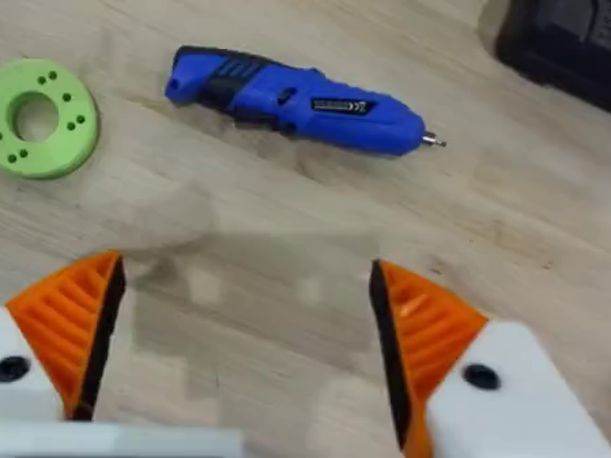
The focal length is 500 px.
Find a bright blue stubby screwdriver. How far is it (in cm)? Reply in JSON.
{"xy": [274, 94], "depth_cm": 37.1}
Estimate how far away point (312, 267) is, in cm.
41.1
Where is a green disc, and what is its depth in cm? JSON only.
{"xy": [26, 79], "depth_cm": 36.7}
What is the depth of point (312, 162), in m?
0.414
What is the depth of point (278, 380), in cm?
40.4
